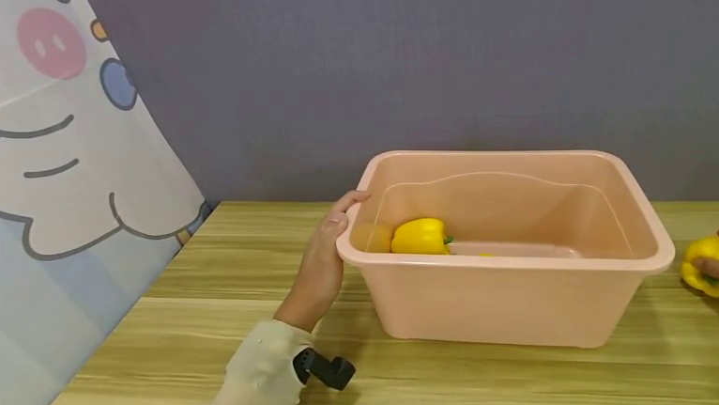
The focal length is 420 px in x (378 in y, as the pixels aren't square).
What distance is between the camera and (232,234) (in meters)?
0.756

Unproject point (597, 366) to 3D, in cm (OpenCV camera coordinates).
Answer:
(26.2, 20.1, 45.0)

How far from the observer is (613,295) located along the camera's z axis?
403 millimetres

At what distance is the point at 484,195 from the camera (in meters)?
0.581

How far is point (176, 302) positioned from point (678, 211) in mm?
767

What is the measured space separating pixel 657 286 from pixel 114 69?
797 mm

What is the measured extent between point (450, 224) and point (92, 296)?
0.473 m

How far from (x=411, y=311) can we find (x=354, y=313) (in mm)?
113

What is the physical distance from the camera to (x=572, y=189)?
1.750 feet

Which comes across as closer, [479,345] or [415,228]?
[479,345]

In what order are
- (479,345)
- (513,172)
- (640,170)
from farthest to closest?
(640,170) → (513,172) → (479,345)

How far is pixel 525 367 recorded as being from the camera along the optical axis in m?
0.465

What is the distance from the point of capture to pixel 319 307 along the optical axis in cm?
44.6

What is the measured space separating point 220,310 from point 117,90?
0.361 metres

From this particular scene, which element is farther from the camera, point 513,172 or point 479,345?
point 513,172

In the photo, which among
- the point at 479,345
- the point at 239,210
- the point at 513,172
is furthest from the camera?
the point at 239,210

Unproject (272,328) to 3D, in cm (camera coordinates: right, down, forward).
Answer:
(-7.9, 13.0, 42.5)

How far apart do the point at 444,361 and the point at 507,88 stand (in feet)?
1.292

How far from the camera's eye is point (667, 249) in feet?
1.150

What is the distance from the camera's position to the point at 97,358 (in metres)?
0.587

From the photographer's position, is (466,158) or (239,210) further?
(239,210)

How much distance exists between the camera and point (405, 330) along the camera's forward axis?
1.659 ft

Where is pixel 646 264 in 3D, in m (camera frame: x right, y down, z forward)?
(0.262, 0.065, 0.360)
